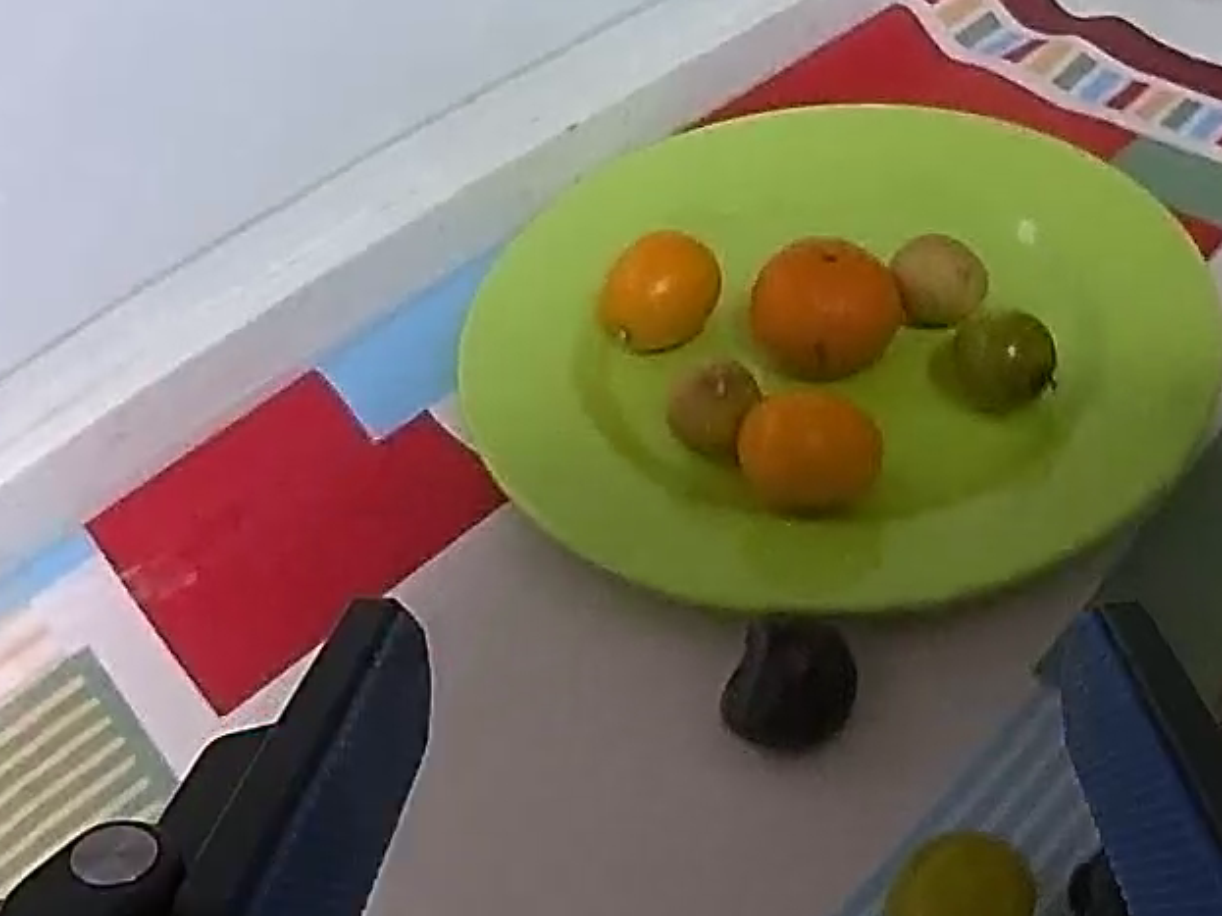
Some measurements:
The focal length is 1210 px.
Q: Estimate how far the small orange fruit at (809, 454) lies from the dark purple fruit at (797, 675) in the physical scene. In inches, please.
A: About 2.4 inches.
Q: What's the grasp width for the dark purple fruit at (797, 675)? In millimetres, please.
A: About 27 millimetres.
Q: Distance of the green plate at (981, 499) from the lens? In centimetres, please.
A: About 28.8 centimetres.
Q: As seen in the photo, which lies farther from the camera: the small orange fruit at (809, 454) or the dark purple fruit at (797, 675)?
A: The small orange fruit.
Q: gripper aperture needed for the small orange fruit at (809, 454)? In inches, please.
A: About 1.4 inches.
